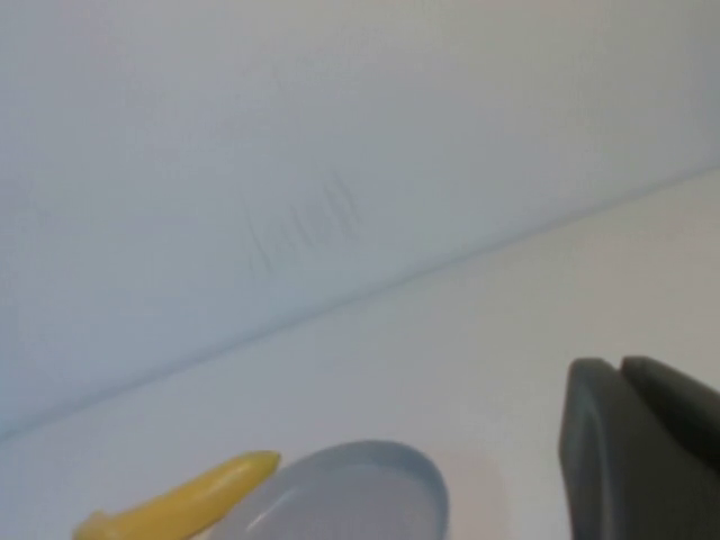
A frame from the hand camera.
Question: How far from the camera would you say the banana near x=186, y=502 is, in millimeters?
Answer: 497

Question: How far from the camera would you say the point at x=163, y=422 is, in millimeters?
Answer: 694

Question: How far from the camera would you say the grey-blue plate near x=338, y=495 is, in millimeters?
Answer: 472

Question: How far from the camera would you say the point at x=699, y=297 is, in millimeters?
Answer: 535

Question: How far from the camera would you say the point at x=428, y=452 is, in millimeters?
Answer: 484

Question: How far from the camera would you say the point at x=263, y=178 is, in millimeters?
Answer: 729

